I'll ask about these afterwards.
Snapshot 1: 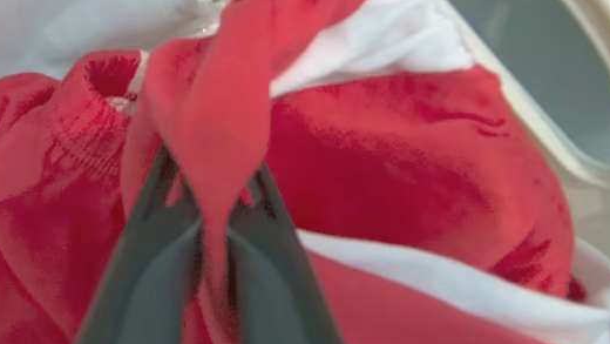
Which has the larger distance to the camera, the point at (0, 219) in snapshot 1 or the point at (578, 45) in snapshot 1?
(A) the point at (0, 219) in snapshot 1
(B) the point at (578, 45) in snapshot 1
(B)
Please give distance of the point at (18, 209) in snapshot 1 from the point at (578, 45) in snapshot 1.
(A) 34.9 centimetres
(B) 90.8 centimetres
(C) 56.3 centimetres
(A)
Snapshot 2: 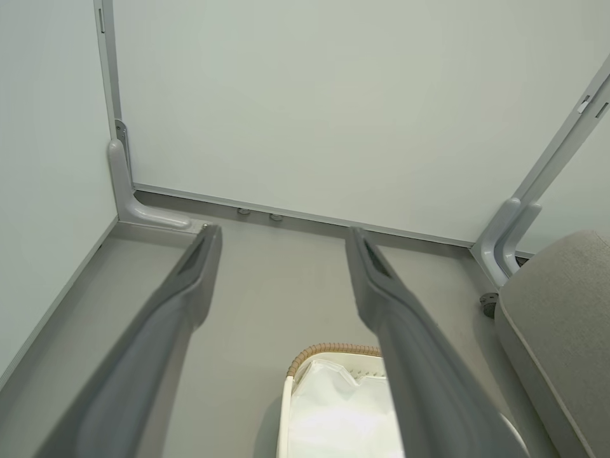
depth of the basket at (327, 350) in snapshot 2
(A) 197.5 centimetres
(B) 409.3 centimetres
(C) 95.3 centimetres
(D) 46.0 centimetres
(D)
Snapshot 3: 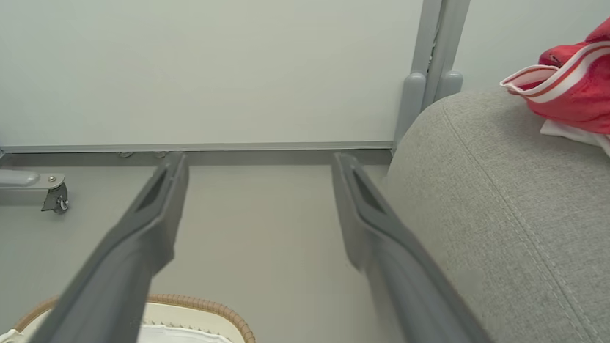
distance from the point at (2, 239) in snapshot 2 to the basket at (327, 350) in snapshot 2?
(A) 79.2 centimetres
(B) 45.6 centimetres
(B)
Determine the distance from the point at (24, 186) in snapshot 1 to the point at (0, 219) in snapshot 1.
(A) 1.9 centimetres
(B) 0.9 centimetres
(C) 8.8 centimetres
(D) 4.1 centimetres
(B)
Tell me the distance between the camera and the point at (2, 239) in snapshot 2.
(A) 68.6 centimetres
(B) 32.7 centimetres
(B)
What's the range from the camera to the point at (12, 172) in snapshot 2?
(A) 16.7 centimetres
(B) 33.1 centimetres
(B)
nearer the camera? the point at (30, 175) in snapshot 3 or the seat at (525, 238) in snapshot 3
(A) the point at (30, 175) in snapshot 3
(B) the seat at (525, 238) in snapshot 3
(B)
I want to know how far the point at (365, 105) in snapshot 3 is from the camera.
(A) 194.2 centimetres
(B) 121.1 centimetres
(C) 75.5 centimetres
(C)
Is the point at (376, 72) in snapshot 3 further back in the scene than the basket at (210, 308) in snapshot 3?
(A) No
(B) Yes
(B)
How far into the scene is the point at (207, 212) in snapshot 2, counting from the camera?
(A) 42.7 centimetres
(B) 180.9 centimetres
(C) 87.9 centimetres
(C)
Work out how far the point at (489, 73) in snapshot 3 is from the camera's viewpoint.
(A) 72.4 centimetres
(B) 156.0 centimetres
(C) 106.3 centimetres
(A)
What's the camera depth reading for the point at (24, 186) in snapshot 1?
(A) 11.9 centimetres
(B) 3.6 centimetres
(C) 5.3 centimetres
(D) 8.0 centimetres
(A)
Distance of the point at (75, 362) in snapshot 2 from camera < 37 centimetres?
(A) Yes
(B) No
(B)
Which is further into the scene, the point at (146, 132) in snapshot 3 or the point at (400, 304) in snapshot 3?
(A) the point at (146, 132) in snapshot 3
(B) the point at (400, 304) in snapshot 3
(A)
